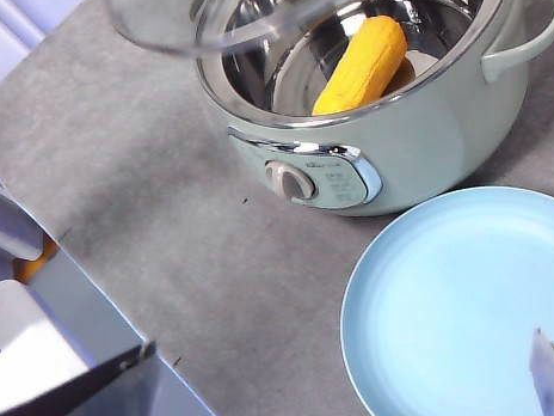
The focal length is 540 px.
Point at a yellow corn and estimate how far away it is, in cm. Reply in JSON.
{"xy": [371, 59], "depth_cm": 41.0}
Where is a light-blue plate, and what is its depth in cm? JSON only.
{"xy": [480, 265], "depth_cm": 40.2}
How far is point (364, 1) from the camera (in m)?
0.48
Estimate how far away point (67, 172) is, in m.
0.61
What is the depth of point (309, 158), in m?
0.36
